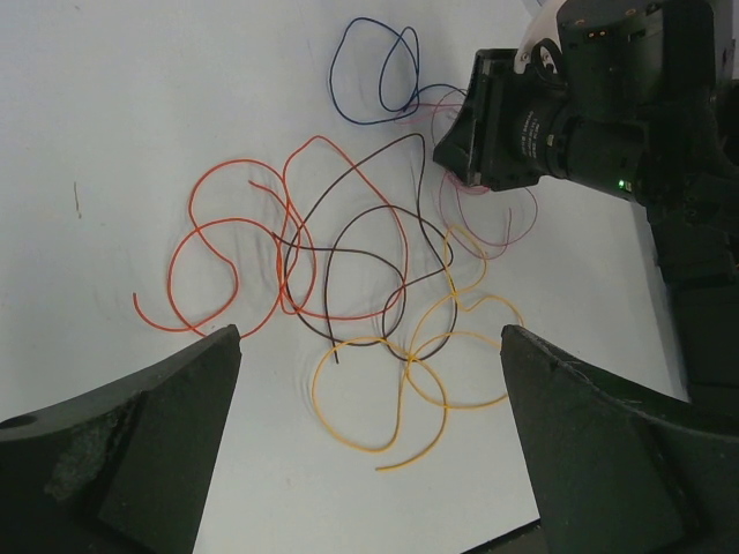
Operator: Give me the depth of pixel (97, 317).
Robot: About 29.1 cm.
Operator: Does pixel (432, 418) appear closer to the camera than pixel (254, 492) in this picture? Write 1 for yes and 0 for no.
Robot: 0
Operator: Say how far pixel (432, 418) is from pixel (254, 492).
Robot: About 15.1 cm.
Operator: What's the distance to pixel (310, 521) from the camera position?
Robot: About 32.3 cm.
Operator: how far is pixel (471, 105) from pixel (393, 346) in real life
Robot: About 20.0 cm.
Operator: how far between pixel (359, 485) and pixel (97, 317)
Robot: About 22.0 cm.
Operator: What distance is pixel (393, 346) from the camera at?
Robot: About 37.4 cm.
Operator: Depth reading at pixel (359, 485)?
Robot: About 34.3 cm.
